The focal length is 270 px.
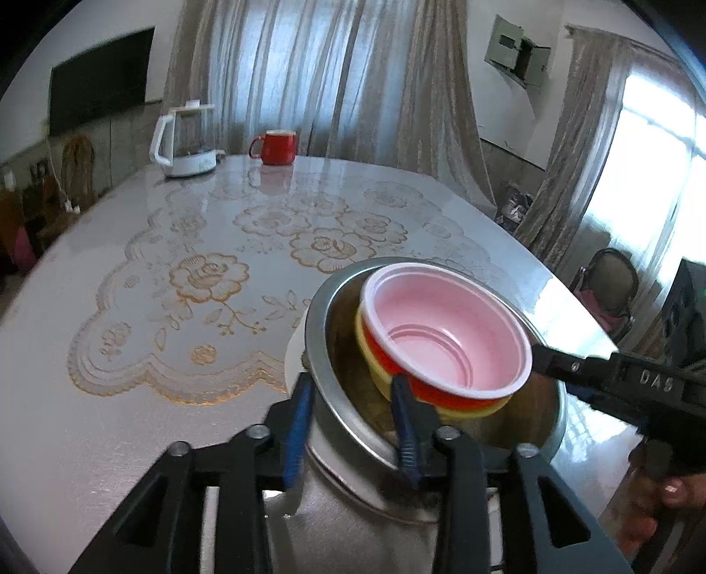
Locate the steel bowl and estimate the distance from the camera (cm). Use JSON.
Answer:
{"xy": [327, 353], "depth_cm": 12.3}

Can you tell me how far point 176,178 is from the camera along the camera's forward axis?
46.0 centimetres

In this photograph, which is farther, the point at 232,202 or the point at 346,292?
the point at 232,202

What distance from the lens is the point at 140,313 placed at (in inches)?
7.65

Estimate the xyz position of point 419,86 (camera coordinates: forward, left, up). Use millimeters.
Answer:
(1275, -447, 1443)

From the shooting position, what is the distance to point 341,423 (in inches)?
3.83

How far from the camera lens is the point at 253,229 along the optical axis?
1.103 ft

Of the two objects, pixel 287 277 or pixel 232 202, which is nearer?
pixel 287 277

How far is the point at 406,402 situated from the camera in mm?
93

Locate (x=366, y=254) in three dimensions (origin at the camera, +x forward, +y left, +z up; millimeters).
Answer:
(338, -20, 68)

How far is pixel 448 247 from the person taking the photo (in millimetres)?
412

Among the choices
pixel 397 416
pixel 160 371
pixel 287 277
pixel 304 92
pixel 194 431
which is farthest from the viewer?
pixel 304 92

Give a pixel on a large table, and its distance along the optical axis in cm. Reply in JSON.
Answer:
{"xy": [133, 424], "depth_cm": 12.6}

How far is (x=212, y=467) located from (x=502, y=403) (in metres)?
0.14

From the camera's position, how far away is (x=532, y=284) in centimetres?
39.7

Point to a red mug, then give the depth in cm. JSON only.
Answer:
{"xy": [276, 147], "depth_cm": 56.0}

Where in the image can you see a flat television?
(98, 93)

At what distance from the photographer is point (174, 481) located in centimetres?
5.0

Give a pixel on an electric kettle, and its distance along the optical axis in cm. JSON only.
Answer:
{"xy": [188, 140], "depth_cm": 42.5}

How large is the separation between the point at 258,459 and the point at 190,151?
2.063 ft

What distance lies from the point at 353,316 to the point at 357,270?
33 mm

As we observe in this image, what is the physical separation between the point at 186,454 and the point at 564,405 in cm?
19.0

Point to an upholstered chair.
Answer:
(611, 287)
